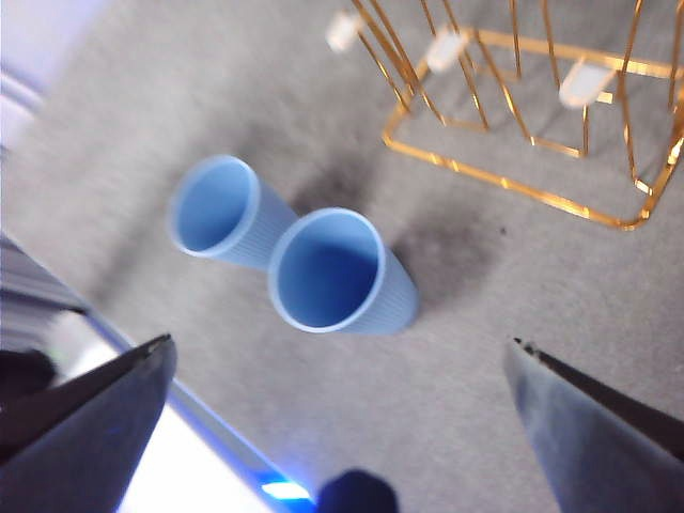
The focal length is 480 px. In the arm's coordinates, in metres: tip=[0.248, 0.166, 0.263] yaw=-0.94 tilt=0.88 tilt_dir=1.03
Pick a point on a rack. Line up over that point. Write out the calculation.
Rack: pixel (506, 183)
Where the gripper would land: (494, 422)
Error right in the picture ≈ 0.031 m
Error up in the picture ≈ 0.178 m
Picture right, in the arm's axes = (cos(yaw), sin(yaw)) = (cos(-0.94), sin(-0.94)) = (0.590, -0.808)
Picture up, in the arm's axes = (-sin(yaw), cos(yaw)) = (0.808, 0.590)
Move = error right × picture right + error up × picture up = 0.031 × (0.590, -0.808) + 0.178 × (0.808, 0.590) = (0.162, 0.080) m
Target = tip + move = (0.248, 0.166) + (0.162, 0.080) = (0.410, 0.246) m
Distance to move = √(0.162² + 0.080²) = 0.181 m
Lined up before moving (within 0.02 m)? 0.181 ≥ 0.02, so no
